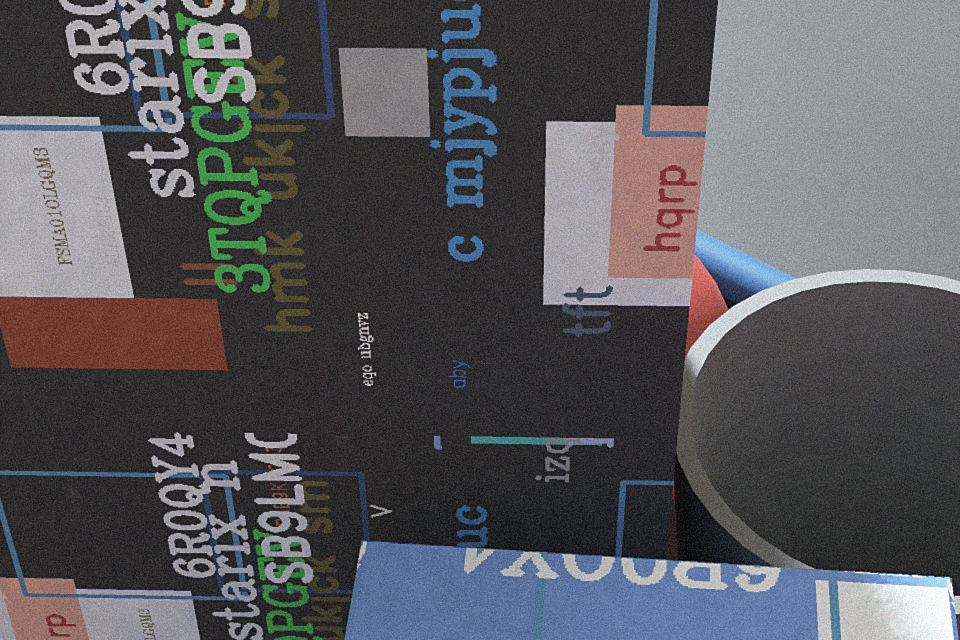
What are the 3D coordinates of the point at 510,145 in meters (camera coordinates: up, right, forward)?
(0.020, 0.003, 0.207)

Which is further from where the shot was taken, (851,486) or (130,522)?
(851,486)

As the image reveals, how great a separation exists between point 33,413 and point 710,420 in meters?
0.11

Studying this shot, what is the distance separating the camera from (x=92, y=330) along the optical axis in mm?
230

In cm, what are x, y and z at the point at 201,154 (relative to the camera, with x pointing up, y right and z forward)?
(1.9, -3.2, 21.0)

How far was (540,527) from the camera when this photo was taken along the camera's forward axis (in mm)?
253

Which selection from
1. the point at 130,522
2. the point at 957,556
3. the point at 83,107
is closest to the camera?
the point at 83,107

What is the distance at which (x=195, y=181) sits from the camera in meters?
0.21

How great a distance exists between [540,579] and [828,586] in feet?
0.12

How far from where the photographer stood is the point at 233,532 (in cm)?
25.6

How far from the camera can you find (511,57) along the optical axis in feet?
0.65

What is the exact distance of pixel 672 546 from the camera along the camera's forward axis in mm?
402

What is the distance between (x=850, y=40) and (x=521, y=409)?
1.093 ft

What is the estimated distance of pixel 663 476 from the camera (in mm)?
245

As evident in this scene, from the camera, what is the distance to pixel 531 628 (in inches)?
8.85

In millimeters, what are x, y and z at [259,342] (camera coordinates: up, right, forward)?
(-3, -28, 230)

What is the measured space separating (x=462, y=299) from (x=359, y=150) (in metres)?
0.03

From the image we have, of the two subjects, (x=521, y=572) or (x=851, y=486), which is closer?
(x=521, y=572)

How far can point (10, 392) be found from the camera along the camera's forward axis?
0.24 meters

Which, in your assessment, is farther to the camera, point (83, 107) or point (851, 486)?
point (851, 486)

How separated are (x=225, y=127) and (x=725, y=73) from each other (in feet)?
1.12

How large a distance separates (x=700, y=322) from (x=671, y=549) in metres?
0.06

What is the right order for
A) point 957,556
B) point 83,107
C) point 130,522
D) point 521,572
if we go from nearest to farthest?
point 83,107, point 521,572, point 130,522, point 957,556
